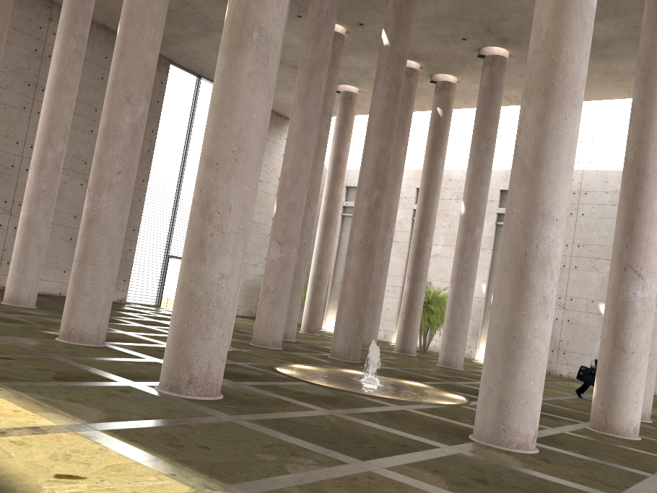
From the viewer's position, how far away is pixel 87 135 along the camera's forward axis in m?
24.7

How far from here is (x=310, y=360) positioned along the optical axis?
1526cm

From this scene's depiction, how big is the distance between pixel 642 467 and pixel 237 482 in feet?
19.6

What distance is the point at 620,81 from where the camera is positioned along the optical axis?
22030 millimetres

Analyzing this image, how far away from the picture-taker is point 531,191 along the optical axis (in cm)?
826

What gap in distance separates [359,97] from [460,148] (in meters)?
5.14

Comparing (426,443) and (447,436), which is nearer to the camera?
(426,443)

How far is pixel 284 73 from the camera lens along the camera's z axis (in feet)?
88.0

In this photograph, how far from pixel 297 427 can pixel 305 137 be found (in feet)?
36.4

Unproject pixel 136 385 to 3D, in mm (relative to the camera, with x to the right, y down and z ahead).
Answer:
(-2482, 1789, 8248)

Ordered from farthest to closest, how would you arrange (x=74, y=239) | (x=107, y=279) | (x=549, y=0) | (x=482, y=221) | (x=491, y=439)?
(x=74, y=239), (x=482, y=221), (x=107, y=279), (x=549, y=0), (x=491, y=439)

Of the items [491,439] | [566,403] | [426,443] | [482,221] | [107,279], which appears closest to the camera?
[426,443]

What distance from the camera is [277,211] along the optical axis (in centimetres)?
1706

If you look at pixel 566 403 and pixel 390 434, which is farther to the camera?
pixel 566 403

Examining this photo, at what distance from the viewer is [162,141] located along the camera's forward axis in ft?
90.9

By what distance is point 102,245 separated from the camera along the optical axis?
11.5 metres

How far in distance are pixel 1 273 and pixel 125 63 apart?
13966mm

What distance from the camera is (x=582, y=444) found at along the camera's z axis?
934 centimetres

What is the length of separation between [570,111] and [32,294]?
14557 millimetres

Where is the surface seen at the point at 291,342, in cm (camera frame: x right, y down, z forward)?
(-116, 301, 2002)

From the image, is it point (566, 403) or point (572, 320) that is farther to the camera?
point (572, 320)

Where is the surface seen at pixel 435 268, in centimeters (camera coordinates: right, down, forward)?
(482, 101, 2872)

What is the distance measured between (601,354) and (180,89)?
22.0m
